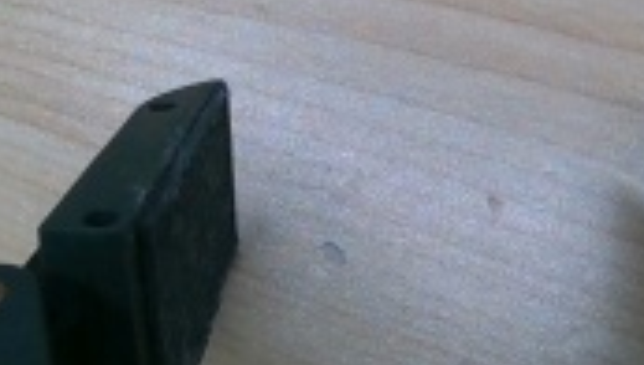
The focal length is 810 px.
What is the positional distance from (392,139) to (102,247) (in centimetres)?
5.6

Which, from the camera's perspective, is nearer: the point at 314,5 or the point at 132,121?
the point at 132,121

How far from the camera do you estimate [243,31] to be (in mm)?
124

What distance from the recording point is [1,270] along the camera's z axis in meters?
0.069

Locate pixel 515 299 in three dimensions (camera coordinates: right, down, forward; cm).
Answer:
(2.5, 1.5, 10.5)

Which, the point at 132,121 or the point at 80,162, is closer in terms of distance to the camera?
the point at 132,121

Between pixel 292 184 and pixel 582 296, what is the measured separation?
0.042 m

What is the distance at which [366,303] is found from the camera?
0.106m

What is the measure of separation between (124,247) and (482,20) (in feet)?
0.246

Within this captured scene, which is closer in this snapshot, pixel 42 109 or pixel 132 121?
pixel 132 121

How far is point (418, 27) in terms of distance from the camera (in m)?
0.123

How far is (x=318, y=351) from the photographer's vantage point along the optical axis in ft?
0.340

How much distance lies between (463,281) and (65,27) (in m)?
0.072

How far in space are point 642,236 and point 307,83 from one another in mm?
52

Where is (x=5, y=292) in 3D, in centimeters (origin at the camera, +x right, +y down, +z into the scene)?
(-2.5, 0.9, 6.7)

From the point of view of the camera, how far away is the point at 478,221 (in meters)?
0.109

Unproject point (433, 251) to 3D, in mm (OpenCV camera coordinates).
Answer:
(15, 9, 108)

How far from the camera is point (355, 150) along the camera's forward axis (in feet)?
0.377

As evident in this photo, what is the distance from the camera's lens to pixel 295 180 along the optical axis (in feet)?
0.373

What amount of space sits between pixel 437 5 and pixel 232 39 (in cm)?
3.2

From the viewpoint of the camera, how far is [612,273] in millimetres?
105
